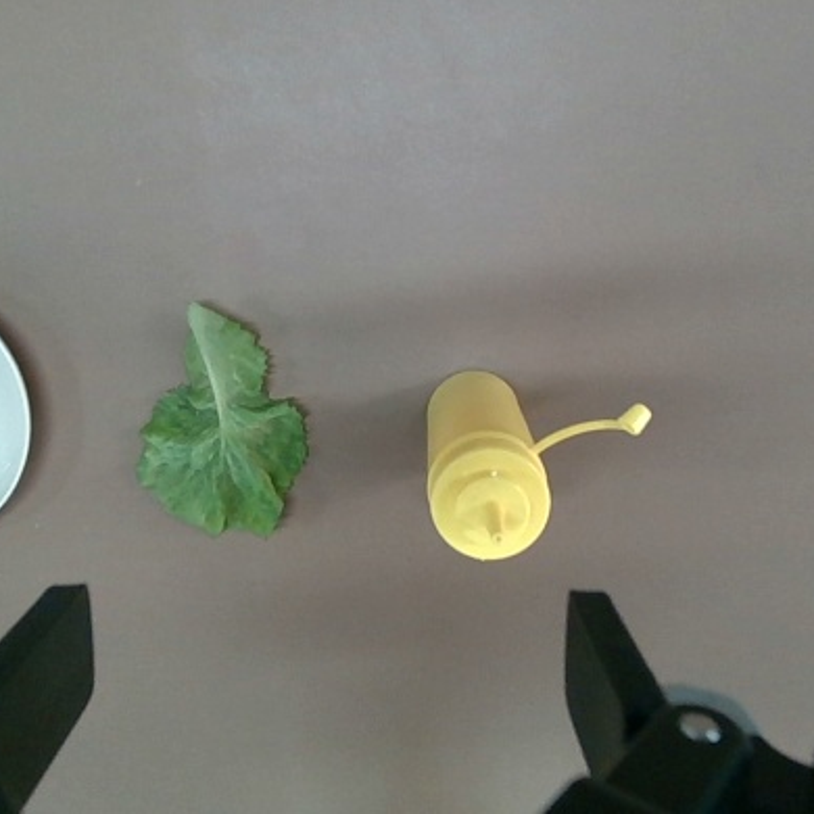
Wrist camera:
Figure out the distance from the fingertips to the leaf @ (226,447).
0.420 m.

Give me the fingertip distance to the yellow squeeze bottle @ (491,501).
0.248 m.

